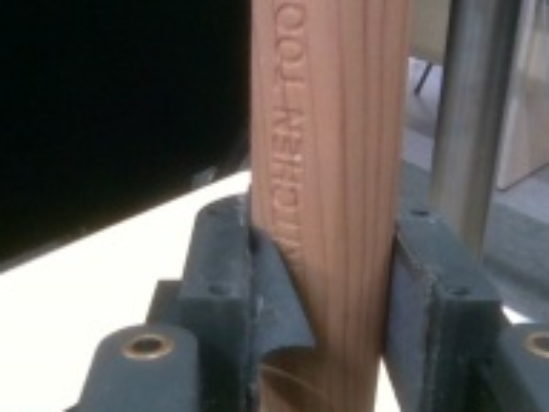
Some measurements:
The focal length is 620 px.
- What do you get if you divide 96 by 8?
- It's 12.
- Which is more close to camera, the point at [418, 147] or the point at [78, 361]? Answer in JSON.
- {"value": "point at [78, 361]"}
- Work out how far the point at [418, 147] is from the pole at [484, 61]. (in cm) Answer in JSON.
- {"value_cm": 218.6}
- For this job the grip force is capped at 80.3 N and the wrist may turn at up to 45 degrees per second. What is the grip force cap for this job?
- The grip force is capped at 80.3 N.
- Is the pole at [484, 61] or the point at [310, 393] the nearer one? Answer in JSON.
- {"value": "point at [310, 393]"}
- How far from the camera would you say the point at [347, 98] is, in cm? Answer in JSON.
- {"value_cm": 8.3}
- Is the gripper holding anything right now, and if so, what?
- It is holding a flat piece of wood with lettering pressed into it, which looks like the handle of a kitchen tool.
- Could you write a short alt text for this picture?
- A close-up of a robot gripper's dark jaws around an upright wooden utensil handle, with a white surface behind it.
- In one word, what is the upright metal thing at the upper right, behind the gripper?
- Pole
